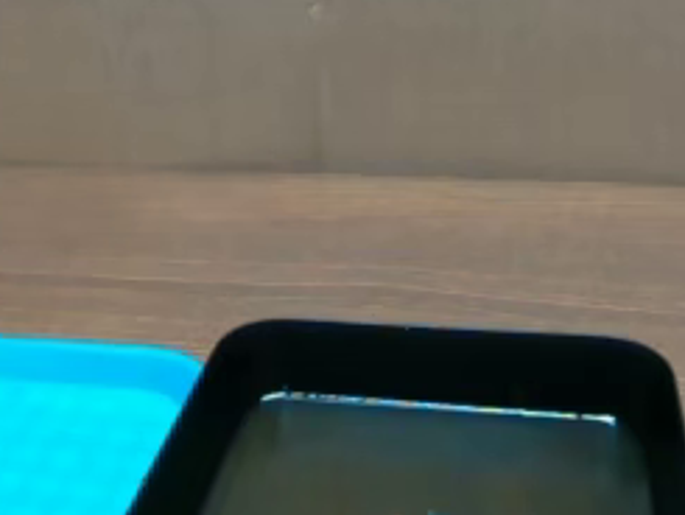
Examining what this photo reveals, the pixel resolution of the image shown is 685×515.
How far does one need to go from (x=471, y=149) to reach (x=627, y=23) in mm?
132

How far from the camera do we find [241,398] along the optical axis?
40.1 cm

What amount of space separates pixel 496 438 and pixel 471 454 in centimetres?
1.5

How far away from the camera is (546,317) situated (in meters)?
0.47

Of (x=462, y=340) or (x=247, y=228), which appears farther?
(x=247, y=228)

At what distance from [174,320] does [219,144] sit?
20.7 centimetres

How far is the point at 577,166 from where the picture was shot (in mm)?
618

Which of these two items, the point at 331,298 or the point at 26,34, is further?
the point at 26,34

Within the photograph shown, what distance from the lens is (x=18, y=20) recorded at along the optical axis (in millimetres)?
637

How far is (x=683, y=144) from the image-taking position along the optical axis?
598 mm

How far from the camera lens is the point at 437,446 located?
38.0 centimetres

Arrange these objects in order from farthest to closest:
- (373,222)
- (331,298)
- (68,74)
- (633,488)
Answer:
(68,74)
(373,222)
(331,298)
(633,488)

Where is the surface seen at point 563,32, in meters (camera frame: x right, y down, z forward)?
(0.143, -0.145, 0.575)

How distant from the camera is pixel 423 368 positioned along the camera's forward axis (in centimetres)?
39.5

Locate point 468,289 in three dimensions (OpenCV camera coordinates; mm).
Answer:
(69, 17, 500)

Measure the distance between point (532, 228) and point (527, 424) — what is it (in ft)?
0.65

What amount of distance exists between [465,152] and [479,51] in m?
0.07

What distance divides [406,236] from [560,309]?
117 mm

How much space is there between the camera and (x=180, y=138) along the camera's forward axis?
2.165ft

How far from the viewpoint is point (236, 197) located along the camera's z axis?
62.1 centimetres

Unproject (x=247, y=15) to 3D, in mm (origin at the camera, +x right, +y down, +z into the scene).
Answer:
(-63, -163, 605)

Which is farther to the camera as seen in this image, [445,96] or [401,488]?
[445,96]

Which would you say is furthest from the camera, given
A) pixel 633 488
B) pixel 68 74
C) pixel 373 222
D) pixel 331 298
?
pixel 68 74
